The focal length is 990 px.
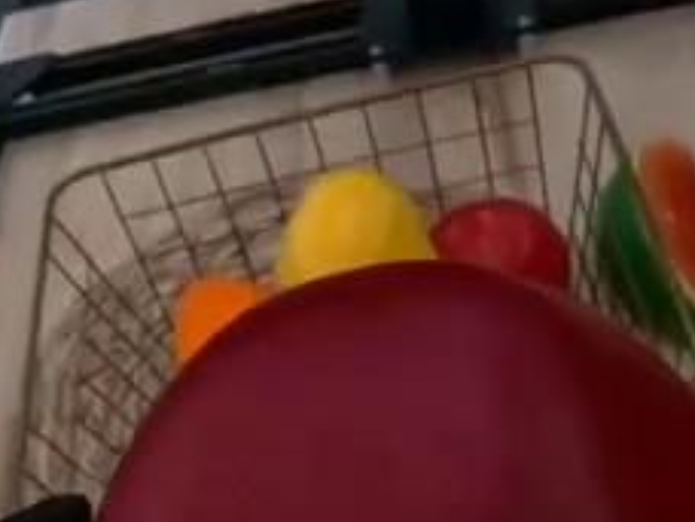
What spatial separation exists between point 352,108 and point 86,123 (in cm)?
21.8

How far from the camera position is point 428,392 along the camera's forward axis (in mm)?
86

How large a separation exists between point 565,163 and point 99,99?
1.208ft

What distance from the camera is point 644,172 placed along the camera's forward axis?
0.56 metres

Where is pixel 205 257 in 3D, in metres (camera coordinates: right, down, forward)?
(-0.092, -0.001, 0.652)

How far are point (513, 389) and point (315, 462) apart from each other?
0.02 m

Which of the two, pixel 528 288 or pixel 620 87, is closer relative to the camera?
pixel 528 288

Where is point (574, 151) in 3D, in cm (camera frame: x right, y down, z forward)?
(14.9, -7.1, 65.9)

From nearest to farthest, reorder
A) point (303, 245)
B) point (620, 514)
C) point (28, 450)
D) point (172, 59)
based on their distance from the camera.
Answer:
point (620, 514)
point (303, 245)
point (28, 450)
point (172, 59)

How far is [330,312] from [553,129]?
606 millimetres

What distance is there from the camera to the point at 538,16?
737mm

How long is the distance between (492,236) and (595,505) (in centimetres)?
42.4

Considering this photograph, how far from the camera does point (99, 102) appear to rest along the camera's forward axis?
79.0 cm

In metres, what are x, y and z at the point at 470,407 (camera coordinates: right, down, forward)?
(0.011, 0.013, 0.084)

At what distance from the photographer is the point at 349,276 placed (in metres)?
0.10

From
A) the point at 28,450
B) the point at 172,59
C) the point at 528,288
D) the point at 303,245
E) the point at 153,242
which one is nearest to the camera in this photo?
the point at 528,288

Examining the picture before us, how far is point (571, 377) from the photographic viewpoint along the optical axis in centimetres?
8.9

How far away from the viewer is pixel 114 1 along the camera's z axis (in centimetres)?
91.3

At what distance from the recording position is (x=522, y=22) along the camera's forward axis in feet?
2.37

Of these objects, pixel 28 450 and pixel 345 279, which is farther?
pixel 28 450

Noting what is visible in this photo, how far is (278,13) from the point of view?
0.81 metres

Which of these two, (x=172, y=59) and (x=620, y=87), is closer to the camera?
(x=620, y=87)

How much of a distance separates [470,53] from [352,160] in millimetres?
132
